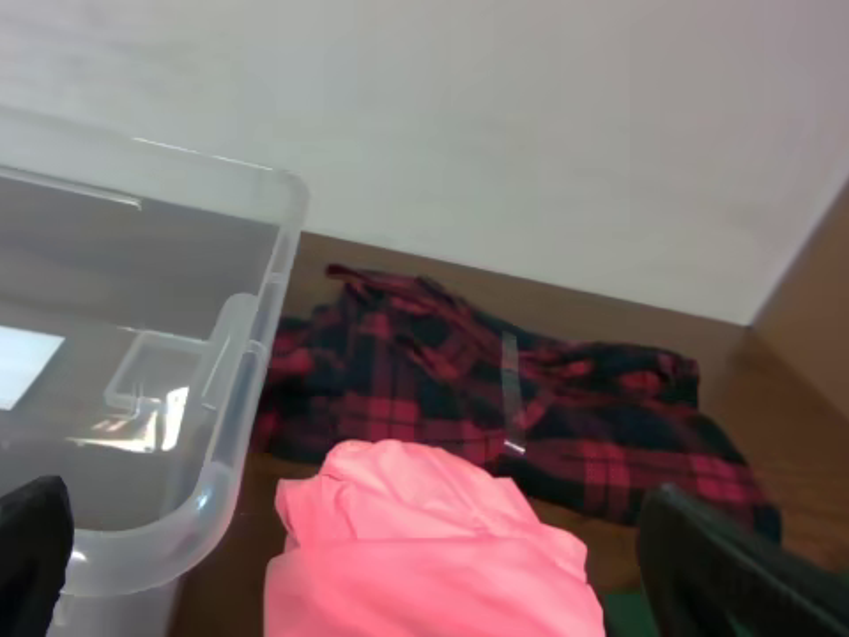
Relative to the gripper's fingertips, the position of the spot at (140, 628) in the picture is lower.
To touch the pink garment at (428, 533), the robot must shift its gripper 1.4 inches right, 5.0 inches down and 4.9 inches forward.
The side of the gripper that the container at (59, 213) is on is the left.
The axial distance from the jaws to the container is 10.9 inches.
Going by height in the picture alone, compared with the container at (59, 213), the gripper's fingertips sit lower.
